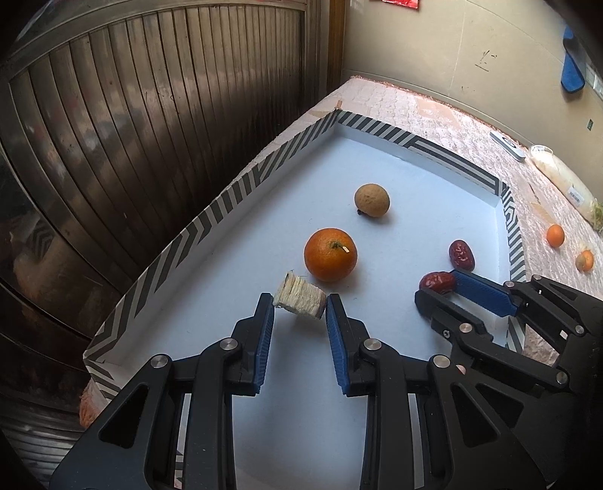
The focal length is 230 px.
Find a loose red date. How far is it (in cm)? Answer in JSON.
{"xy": [461, 254], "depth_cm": 14.3}
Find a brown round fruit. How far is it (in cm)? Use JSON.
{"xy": [371, 200], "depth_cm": 16.7}
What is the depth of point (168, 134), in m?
0.229
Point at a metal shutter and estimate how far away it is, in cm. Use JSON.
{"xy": [132, 132], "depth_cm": 17.9}
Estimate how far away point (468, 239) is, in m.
0.172
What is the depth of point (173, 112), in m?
0.220
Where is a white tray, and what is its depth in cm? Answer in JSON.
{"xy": [211, 222], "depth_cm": 14.9}
